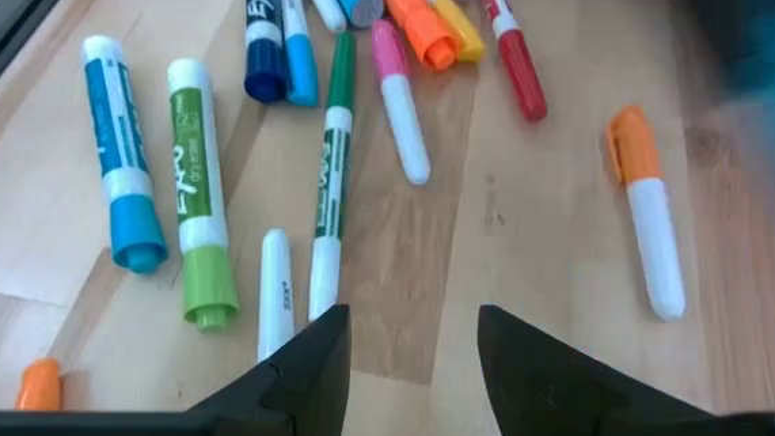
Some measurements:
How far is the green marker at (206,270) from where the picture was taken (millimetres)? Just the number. 147
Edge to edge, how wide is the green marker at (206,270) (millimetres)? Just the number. 16
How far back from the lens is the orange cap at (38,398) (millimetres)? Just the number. 138
